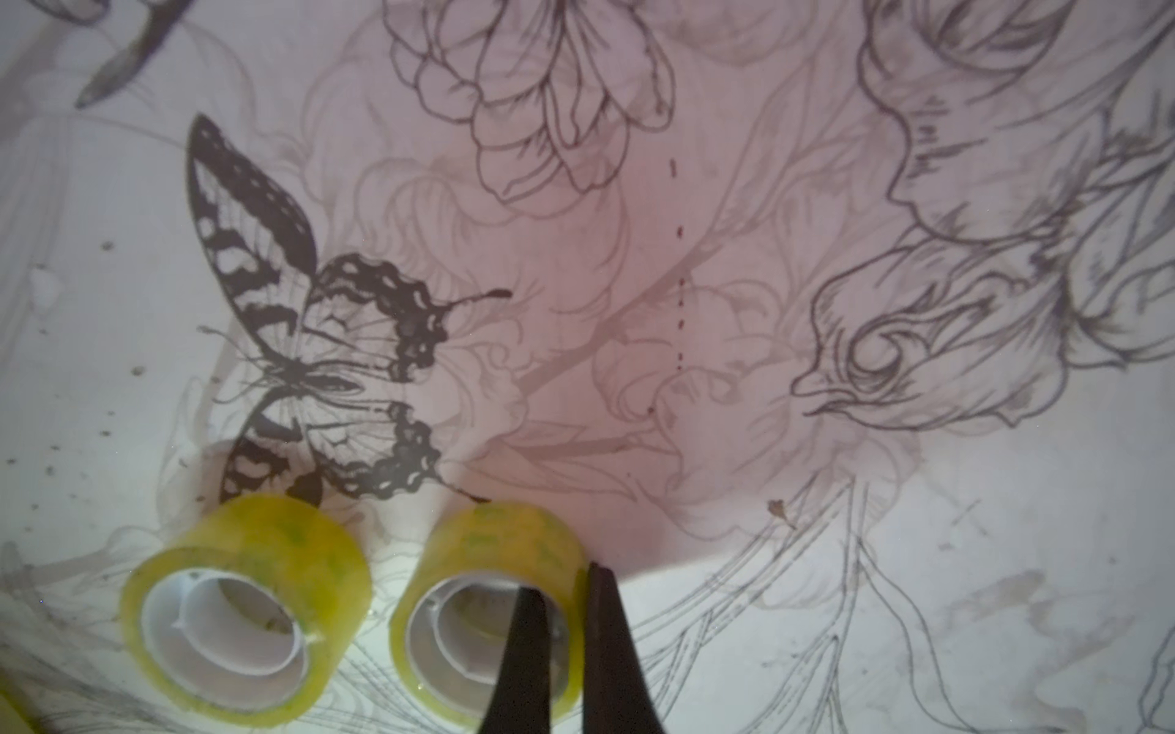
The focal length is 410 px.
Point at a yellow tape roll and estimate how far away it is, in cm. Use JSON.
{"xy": [242, 610], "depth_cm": 10.5}
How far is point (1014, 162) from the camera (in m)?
0.072
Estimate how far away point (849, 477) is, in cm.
9.0
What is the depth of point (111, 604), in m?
0.109
